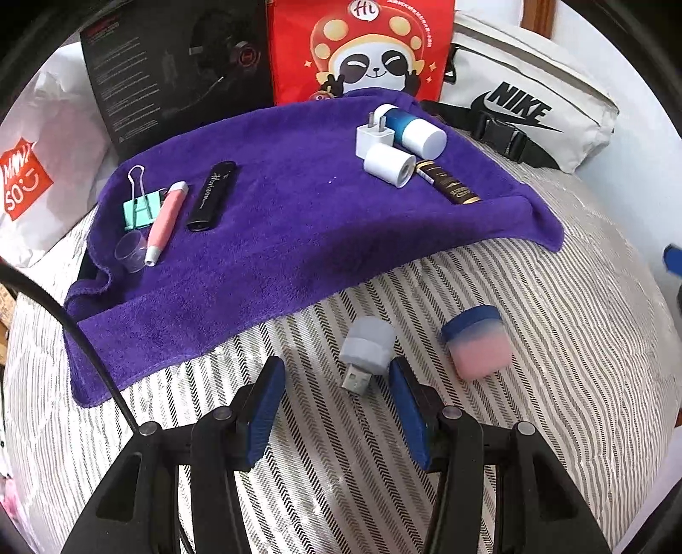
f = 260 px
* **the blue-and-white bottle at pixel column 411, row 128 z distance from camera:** 19.7 cm
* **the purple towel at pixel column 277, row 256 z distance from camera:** 11.3 cm
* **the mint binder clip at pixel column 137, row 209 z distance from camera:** 16.5 cm
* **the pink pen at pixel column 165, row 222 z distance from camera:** 16.0 cm
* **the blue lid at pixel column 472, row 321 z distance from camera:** 11.7 cm
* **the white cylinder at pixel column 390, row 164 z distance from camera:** 17.2 cm
